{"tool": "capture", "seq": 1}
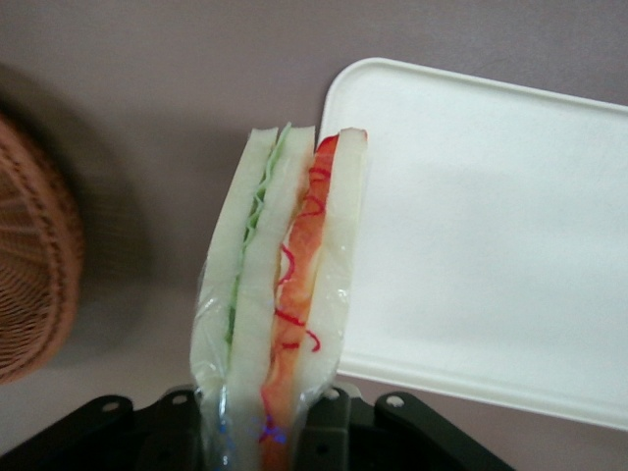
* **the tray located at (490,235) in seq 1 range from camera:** 304 millimetres.
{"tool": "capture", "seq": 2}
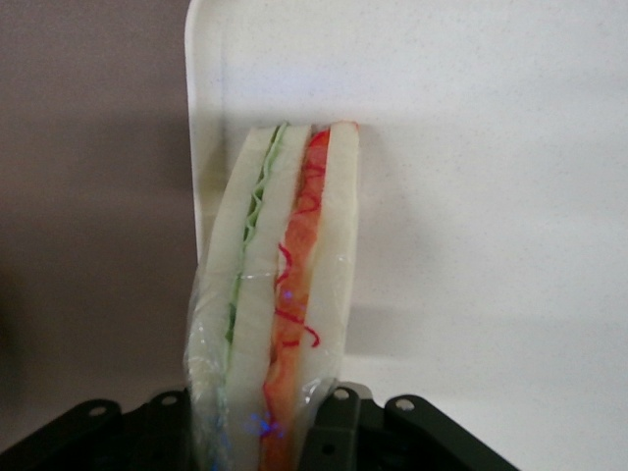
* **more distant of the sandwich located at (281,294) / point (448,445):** The sandwich located at (281,294).
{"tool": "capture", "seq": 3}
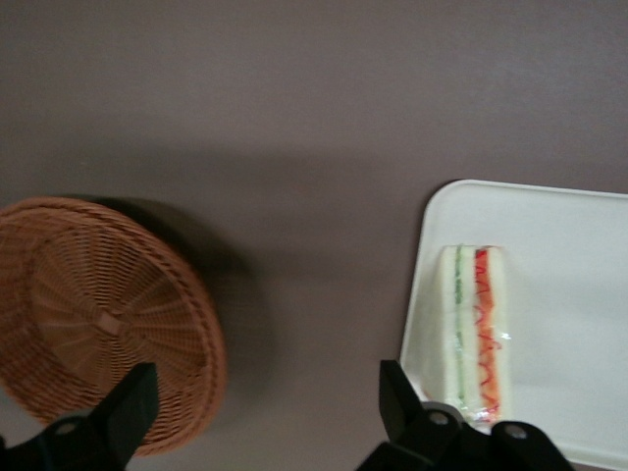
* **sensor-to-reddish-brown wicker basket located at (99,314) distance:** 419 millimetres.
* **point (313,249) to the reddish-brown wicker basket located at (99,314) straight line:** 254 millimetres.
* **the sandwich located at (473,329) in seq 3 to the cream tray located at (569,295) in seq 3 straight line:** 106 millimetres.
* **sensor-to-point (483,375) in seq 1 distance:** 353 millimetres.
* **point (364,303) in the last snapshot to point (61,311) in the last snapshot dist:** 340 millimetres.
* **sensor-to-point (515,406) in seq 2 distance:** 200 millimetres.
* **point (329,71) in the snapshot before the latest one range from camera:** 152 millimetres.
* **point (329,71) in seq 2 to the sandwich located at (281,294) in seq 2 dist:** 92 millimetres.
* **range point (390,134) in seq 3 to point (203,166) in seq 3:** 173 millimetres.
